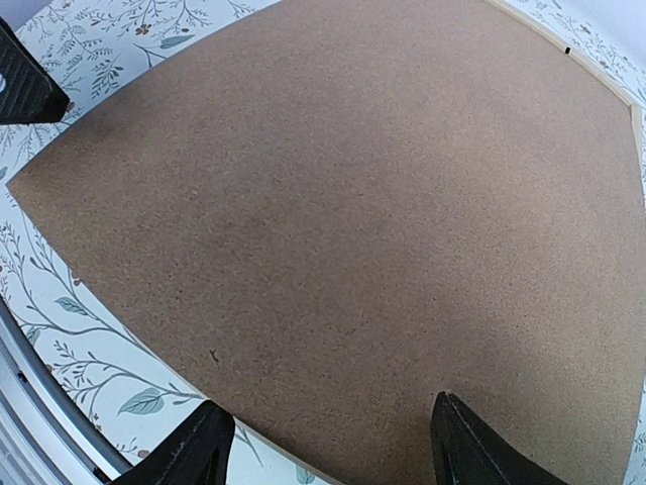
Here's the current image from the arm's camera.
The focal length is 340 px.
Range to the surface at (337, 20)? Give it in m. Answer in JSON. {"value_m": 0.250}
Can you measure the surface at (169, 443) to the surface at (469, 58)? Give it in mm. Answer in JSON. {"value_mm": 312}
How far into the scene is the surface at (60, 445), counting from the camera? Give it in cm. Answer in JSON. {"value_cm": 14.9}
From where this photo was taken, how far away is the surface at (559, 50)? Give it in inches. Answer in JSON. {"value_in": 11.5}
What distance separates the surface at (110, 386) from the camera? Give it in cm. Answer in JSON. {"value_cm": 16.7}
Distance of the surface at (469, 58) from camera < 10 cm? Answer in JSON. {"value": false}
